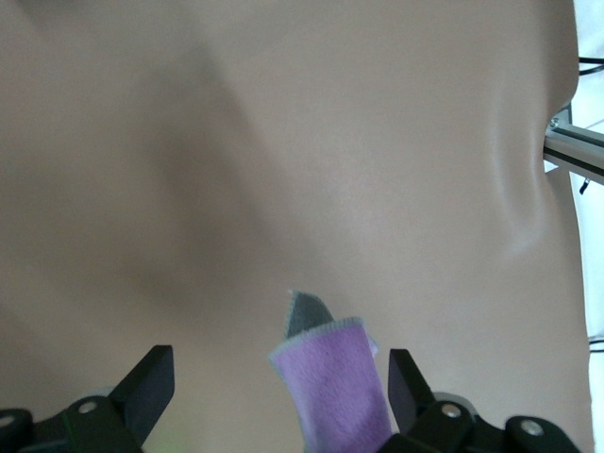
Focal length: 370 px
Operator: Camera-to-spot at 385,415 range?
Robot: ~219 mm.
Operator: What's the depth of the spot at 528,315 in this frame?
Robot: ~667 mm.
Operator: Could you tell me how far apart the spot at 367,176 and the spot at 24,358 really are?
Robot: ~580 mm.
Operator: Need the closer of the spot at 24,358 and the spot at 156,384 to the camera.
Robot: The spot at 156,384.
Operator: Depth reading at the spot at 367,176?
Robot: ~492 mm.
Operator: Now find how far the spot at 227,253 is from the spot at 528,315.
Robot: ~554 mm.
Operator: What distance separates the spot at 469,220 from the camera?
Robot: ~547 mm.
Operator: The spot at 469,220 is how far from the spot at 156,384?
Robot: ~516 mm.
